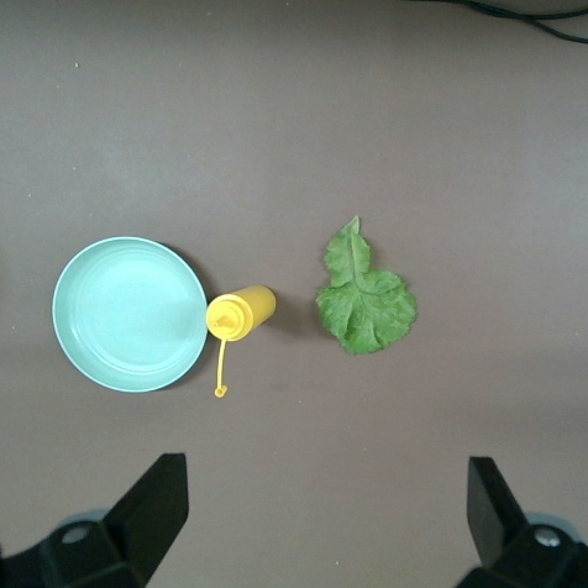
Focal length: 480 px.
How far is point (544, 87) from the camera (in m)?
0.579
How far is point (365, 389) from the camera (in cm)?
62.8
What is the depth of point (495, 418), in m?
0.628
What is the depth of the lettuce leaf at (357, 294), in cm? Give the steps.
True size ≈ 14.3 cm
Opposite edges: (326, 250), (391, 342)
Size in pixels = √((391 − 326)² + (342 − 250)²) = 113 px
Depth = focal length × true size / size in pixels = 480 × 14.3 / 113 = 60.7 cm
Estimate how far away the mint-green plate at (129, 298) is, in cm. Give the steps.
True size ≈ 19.6 cm
Opposite edges: (129, 237), (129, 390)
Size in pixels = 390 − 237 = 153 px
Depth = focal length × true size / size in pixels = 480 × 19.6 / 153 = 61.5 cm
